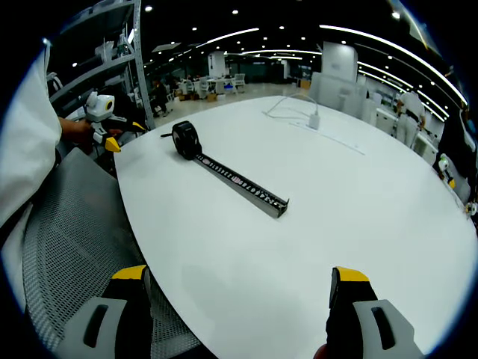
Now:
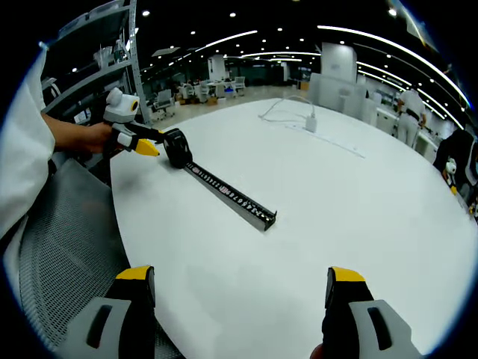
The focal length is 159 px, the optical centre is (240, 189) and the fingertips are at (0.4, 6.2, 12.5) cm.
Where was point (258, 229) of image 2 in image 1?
[271, 216]
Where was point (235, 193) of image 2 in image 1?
[248, 183]
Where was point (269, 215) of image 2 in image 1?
[282, 203]
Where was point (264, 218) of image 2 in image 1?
[276, 206]
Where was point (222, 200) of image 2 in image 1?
[234, 190]
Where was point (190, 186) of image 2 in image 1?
[201, 177]
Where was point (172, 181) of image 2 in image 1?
[182, 172]
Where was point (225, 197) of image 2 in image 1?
[238, 187]
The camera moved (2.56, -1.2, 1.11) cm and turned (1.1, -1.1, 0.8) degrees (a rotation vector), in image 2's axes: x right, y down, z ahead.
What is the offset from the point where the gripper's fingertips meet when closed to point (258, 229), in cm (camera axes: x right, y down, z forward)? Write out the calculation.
In image 1: (271, 216)
Lens distortion: small
With the camera's turn undone = (271, 216) rotated by (-1.1, 1.1, -0.8) degrees = (275, 219)
Disparity in x = 275 - 258 = 17 px
Pixels from centre = 275 - 240 = 35 px
Depth = (focal length · move right - pixels from centre · move ahead) / disparity = (159 · 2.56 - 35 · 1.11) / 17 = (407.04 - 38.85) / 17 = 368.19 / 17 = 21.7 cm
Right of the camera ≈ 2.4 cm
Down from the camera ≈ 5.6 cm
From the fingertips = (right, down, depth) - fingertips = (2.4, 5.6, 21.7) - (0.4, 6.2, 12.5) = (2.0, -0.6, 9.2) cm
Between the fingers? no
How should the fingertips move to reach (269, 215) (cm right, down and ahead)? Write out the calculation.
In image 1: (282, 203)
Lens distortion: small
With the camera's turn undone = (282, 203) rotated by (-1.1, 1.1, -0.8) degrees = (286, 206)
Disparity in x = 286 - 269 = 17 px
Pixels from centre = 286 - 240 = 46 px
Depth = (focal length · move right - pixels from centre · move ahead) / disparity = (159 · 2.56 - 46 · 1.11) / 17 = (407.04 - 51.06) / 17 = 355.98 / 17 = 20.9 cm
Right of the camera = (x - centre x) · depth / focal length = (269 - 240) · 20.9 / 159 = 3.8 cm
Down from the camera = (y - centre y) · depth / focal length = (215 - 189) · 20.9 / 159 = 3.4 cm
From the fingertips = (right, down, depth) - fingertips = (3.8, 3.4, 20.9) - (0.4, 6.2, 12.5) = (3.4, -2.8, 8.4) cm
Between the fingers? no
